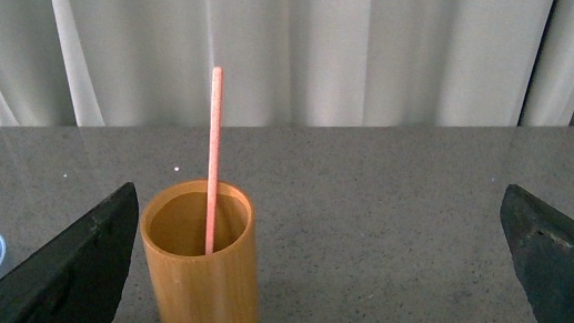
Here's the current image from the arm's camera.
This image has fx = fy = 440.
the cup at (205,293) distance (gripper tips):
23 cm.
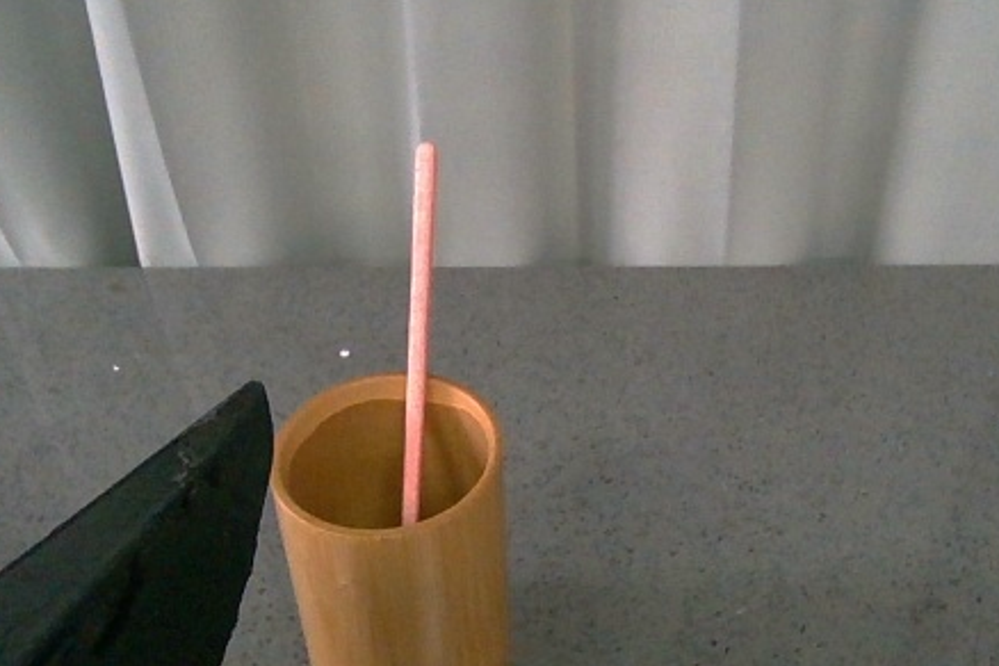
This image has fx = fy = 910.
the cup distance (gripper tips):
24 cm.
